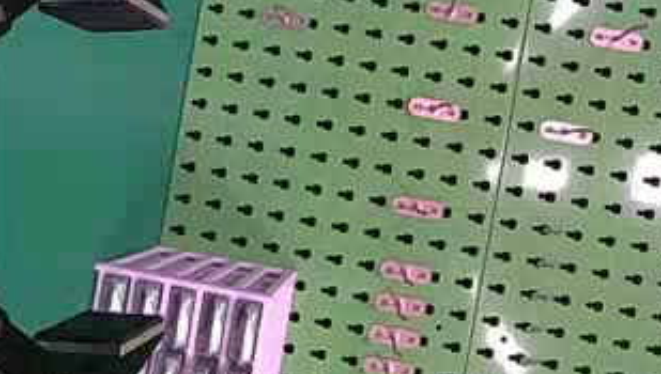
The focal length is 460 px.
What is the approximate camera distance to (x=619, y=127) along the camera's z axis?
64.5 centimetres

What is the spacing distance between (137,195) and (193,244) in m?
0.120

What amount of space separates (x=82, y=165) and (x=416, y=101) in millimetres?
440

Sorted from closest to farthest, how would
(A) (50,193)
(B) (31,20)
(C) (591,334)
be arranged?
(B) (31,20), (A) (50,193), (C) (591,334)

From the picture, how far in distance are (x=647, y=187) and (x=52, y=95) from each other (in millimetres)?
764

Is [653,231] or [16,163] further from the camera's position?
[653,231]

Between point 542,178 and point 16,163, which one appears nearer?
point 16,163

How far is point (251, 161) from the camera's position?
0.721 m

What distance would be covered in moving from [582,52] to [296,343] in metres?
0.617

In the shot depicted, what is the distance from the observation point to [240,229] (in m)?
0.726

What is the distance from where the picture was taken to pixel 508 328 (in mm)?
680

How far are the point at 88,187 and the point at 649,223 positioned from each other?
75.7cm

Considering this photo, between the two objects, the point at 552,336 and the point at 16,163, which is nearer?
the point at 16,163

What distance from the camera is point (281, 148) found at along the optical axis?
714 mm

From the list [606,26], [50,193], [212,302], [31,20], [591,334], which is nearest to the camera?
[31,20]

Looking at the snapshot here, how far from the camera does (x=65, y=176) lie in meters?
0.511

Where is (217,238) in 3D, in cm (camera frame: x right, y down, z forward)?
(-17.1, 7.8, 73.1)

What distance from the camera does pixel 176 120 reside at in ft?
2.377

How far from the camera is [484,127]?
0.671m

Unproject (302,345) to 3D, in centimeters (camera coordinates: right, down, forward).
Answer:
(-4.0, 24.2, 72.2)

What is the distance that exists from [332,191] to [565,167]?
1.153 ft

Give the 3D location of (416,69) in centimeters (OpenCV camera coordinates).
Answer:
(13.0, -17.8, 68.2)

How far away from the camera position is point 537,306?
67.3cm
